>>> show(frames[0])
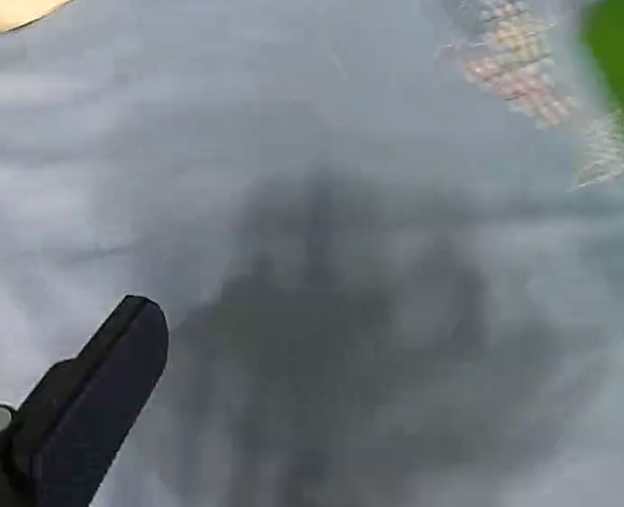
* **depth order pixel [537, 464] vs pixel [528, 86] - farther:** Pixel [528, 86].
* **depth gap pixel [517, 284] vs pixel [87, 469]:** 13.2cm.
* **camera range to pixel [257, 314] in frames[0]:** 19.9cm.
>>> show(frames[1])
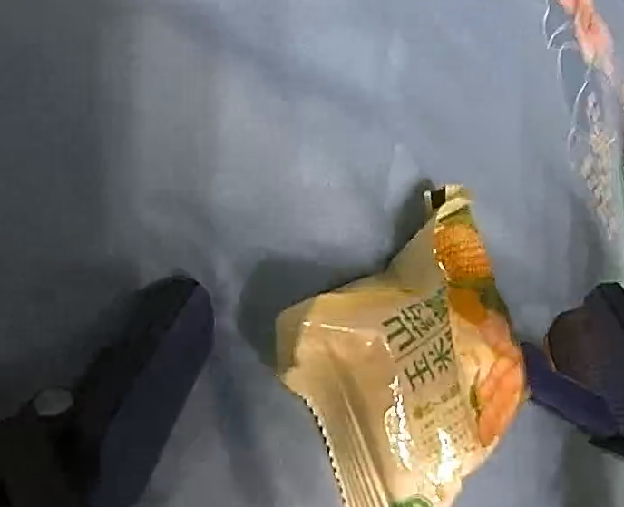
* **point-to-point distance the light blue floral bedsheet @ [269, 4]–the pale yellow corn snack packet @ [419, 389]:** 11.1cm.
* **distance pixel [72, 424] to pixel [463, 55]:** 20.4cm.
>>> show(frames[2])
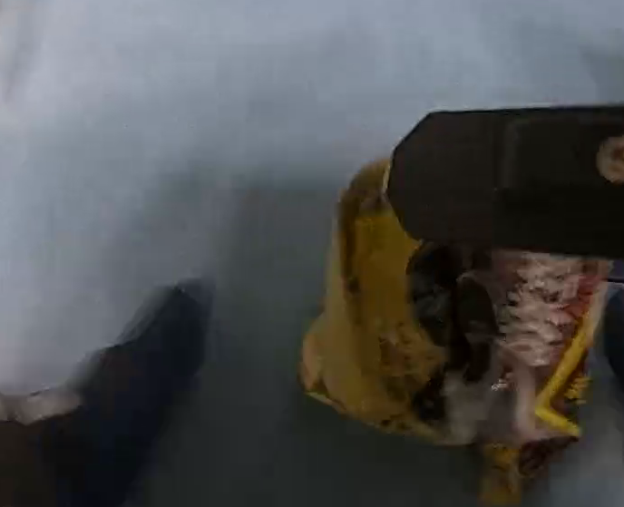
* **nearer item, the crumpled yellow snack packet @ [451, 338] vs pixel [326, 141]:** The crumpled yellow snack packet @ [451, 338].
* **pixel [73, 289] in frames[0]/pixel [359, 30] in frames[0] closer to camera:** Pixel [73, 289] in frames[0].
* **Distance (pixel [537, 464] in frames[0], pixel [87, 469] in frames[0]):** 15.8cm.
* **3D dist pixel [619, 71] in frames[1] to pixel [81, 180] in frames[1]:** 45.1cm.
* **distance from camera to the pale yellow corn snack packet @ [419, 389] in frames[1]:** 12.7cm.
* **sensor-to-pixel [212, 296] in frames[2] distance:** 13.3cm.
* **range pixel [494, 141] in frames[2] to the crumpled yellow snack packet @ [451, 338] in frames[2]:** 3.7cm.
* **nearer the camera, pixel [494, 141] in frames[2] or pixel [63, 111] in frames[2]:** Pixel [494, 141] in frames[2].
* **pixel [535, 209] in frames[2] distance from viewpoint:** 6.3cm.
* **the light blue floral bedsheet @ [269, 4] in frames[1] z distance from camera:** 14.8cm.
